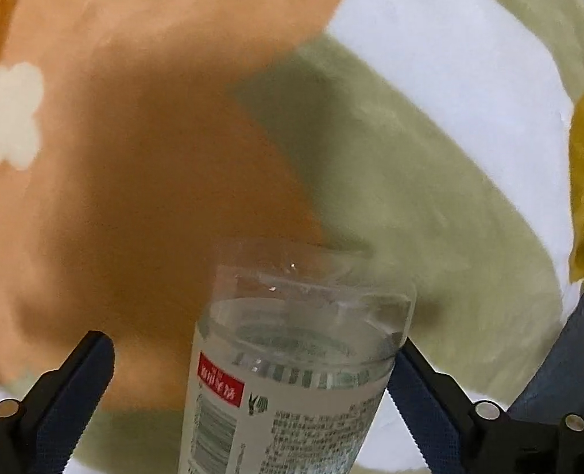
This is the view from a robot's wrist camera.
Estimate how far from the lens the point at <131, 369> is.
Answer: 0.125 meters
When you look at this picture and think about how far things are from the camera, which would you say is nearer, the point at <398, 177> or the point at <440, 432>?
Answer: the point at <440, 432>
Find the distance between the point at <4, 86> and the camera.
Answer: 0.091 meters
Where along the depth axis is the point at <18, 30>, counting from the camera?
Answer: 0.086 meters
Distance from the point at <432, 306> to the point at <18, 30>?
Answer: 0.197 meters
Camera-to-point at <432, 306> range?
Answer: 0.134 meters
